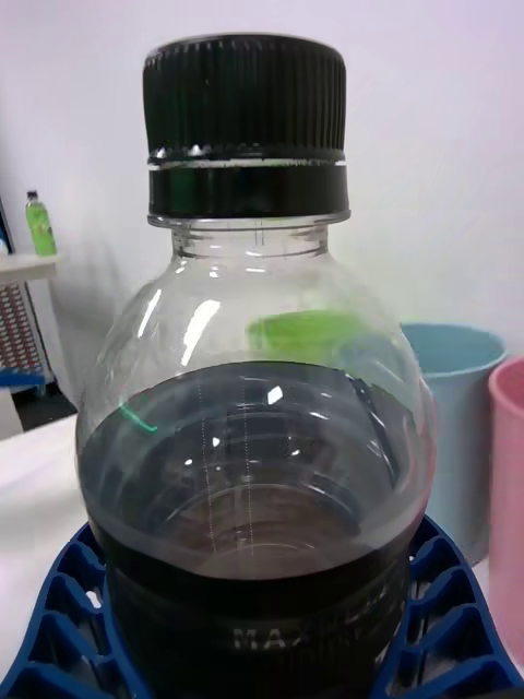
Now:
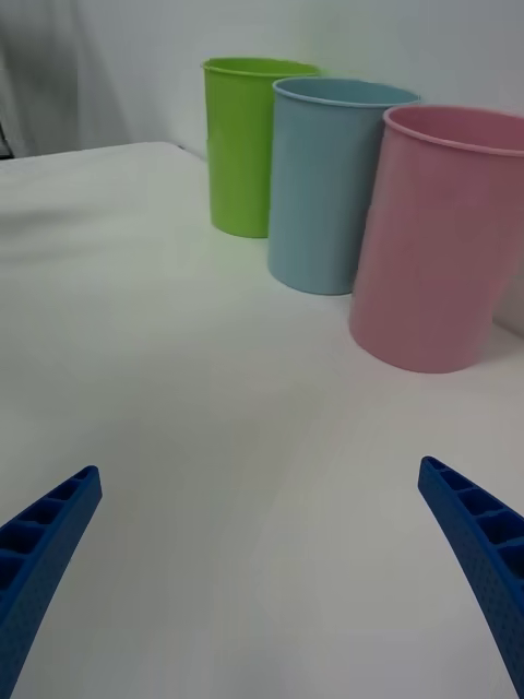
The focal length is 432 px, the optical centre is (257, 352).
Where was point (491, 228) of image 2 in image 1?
out of view
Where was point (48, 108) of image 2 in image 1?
[89, 346]
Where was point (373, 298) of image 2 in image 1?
out of view
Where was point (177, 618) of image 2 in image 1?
out of view
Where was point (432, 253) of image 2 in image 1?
out of view
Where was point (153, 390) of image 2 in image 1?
out of view
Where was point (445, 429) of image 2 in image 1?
out of view
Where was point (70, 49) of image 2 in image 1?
[109, 302]
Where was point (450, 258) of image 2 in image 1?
out of view
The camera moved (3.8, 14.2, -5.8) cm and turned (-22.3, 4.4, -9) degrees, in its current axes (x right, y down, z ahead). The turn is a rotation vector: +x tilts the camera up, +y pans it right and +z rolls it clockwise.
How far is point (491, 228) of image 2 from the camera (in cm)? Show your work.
Same point in image 1: out of view, so can't triangulate
Depth ≈ 34.0 cm
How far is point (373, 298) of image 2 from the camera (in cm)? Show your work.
Same point in image 1: out of view, so can't triangulate
Depth ≈ 43.7 cm
